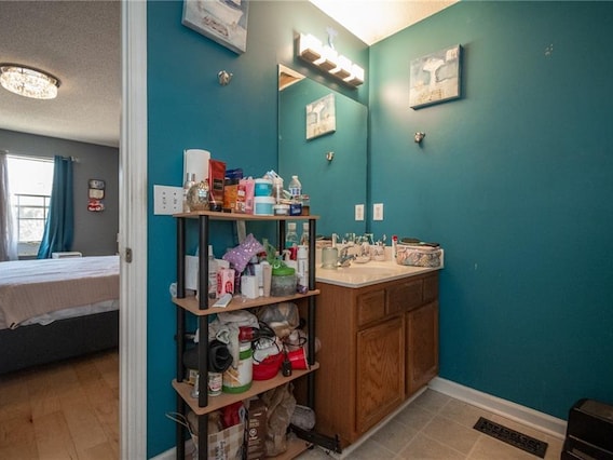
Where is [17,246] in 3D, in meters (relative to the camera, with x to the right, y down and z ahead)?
(-4.62, 0.27, 4.42)

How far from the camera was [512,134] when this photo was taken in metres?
1.75

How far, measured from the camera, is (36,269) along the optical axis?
2583 mm

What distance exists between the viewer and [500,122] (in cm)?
179

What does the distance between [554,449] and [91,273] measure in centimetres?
331

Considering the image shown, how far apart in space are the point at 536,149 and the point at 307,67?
142cm

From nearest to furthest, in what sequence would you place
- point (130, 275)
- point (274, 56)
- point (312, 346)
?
point (130, 275) → point (312, 346) → point (274, 56)

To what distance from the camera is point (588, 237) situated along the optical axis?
153 centimetres

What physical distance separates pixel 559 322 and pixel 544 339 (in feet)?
0.41

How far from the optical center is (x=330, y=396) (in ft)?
4.59

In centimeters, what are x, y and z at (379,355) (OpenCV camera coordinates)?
(36, 62, 146)

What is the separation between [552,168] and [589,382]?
43.6 inches

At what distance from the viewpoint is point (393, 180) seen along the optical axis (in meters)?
2.24

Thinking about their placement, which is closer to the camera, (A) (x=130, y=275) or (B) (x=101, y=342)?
(A) (x=130, y=275)

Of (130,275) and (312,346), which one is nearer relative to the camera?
(130,275)

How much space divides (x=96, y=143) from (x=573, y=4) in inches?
243

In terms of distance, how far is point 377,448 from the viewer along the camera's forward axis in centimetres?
144

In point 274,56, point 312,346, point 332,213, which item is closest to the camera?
point 312,346

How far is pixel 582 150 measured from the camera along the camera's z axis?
1.55 metres

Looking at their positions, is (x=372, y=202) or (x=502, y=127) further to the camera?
(x=372, y=202)

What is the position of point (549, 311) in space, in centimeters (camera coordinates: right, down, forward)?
(132, 44, 164)

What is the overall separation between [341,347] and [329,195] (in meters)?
1.06

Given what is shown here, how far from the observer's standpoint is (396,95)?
2.22 metres
